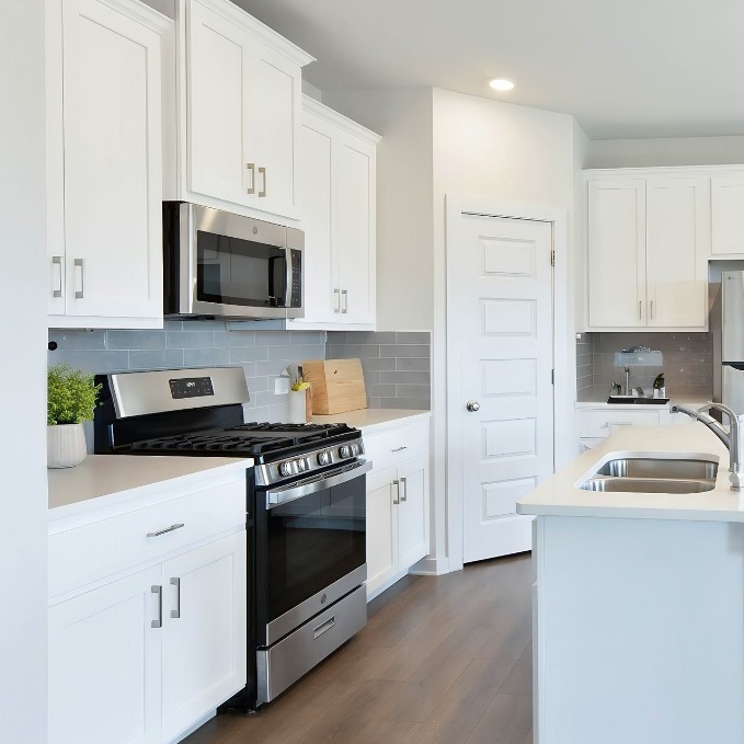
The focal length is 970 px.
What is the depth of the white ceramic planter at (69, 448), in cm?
273.4
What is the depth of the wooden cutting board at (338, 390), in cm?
475.4
